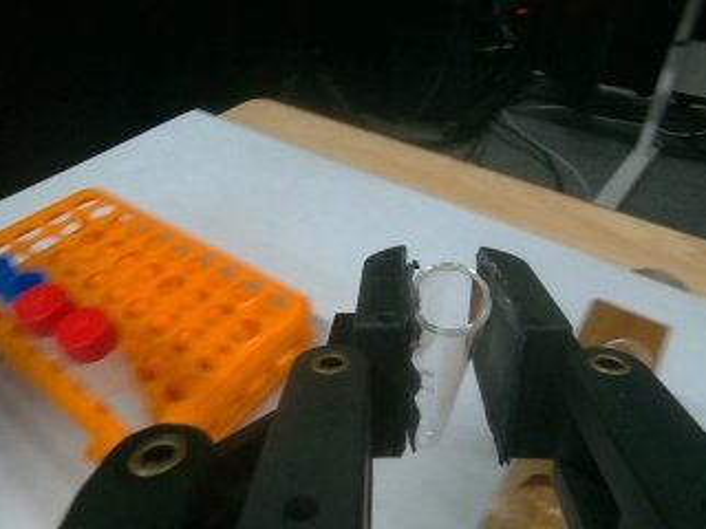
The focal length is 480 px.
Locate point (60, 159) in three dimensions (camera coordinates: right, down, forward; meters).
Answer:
(-0.629, -0.227, 1.088)

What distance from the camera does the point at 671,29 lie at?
161.9 centimetres

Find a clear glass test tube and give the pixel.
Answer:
(446, 331)

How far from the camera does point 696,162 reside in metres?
1.51

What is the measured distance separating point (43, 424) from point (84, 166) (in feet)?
1.05

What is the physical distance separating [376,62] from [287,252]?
4.325 ft

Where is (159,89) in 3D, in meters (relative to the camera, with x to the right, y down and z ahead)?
(-0.488, -0.447, 1.262)

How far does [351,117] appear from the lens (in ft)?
5.31

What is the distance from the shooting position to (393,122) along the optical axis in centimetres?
164.1

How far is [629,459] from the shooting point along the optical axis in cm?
5.1

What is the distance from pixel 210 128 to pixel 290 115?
0.10m

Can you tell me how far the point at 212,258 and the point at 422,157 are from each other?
28.7 cm

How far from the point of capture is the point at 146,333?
284 millimetres

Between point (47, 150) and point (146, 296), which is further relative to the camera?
point (47, 150)

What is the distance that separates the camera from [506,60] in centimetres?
175.8

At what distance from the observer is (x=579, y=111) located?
153.9 centimetres

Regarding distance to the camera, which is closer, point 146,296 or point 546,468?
point 546,468

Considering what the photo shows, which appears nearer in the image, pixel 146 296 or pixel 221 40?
pixel 146 296
